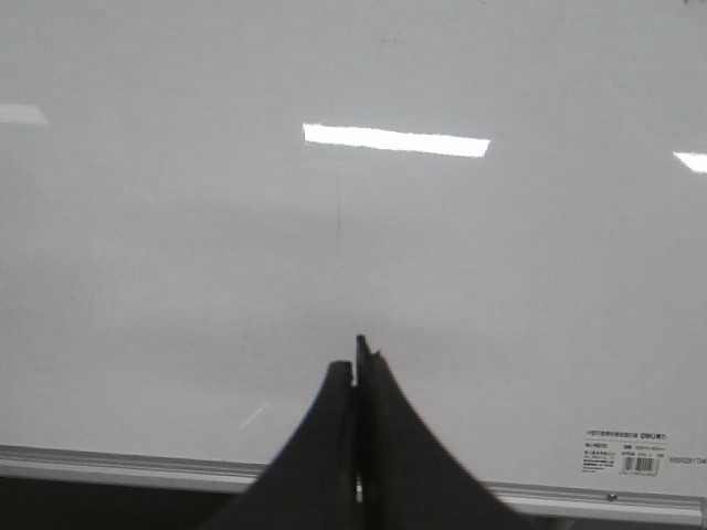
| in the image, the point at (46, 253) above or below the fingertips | above |
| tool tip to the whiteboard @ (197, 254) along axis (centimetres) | 18.5 |
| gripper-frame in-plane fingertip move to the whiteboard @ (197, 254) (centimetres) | 9.0 to the left, then 3.7 down |
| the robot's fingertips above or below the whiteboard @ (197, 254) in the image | below |
